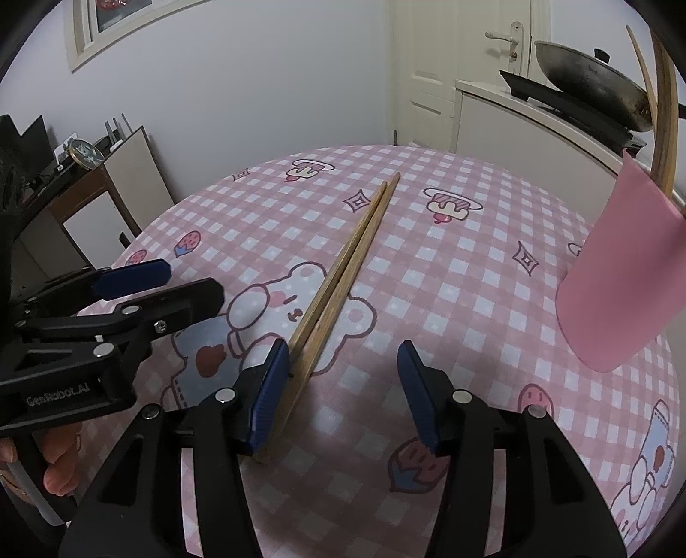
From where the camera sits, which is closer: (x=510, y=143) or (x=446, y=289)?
(x=446, y=289)

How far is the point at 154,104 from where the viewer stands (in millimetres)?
862

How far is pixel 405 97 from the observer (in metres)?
1.194

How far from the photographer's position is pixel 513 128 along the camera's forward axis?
32.3cm

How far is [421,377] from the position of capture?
88 millimetres

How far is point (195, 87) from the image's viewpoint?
2.988 feet

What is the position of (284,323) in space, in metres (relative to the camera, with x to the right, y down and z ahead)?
(-0.032, 0.025, 0.147)

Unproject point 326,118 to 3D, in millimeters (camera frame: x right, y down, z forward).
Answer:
(-86, -927, 1327)

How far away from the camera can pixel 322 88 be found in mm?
1179

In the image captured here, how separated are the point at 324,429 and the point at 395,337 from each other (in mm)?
60

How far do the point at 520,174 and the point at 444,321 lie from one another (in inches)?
15.37

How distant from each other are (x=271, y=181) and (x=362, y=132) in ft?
4.851

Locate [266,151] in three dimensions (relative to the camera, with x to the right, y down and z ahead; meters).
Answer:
(-0.430, -0.729, 1.345)

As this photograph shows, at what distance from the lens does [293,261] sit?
0.178 metres

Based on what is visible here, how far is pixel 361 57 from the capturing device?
1093 millimetres

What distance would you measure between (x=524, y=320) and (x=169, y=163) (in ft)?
5.227

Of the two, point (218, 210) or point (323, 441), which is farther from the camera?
point (218, 210)

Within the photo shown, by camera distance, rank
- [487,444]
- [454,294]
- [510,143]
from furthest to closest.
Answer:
[510,143] → [454,294] → [487,444]

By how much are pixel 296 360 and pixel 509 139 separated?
0.475m

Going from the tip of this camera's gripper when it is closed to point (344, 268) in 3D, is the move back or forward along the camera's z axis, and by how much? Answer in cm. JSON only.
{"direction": "forward", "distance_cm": 4.2}

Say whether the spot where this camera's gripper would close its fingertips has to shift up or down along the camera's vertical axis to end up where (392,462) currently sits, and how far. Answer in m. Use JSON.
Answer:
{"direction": "down", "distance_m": 0.044}

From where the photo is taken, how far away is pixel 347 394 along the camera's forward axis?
0.119m

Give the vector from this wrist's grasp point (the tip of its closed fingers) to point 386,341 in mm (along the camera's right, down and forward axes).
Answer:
(23, -4, 6)

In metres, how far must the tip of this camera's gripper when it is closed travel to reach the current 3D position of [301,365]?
0.022

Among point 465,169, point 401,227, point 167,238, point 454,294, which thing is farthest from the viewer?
point 465,169

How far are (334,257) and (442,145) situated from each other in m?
1.268

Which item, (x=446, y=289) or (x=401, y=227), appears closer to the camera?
(x=446, y=289)
